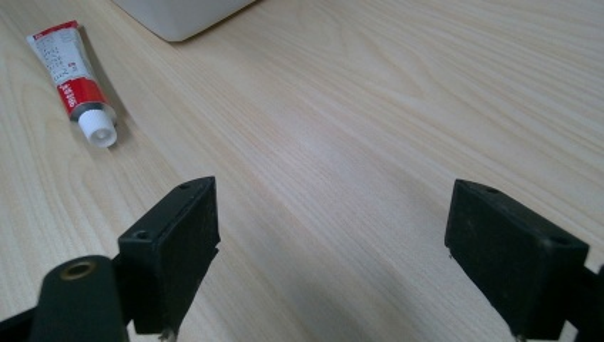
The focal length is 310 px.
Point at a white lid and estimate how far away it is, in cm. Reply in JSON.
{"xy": [94, 123], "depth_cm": 15.8}
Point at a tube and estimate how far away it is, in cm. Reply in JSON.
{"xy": [57, 46], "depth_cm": 19.8}
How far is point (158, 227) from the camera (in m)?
0.067
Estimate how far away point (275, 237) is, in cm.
14.0
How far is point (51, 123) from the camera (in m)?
0.182
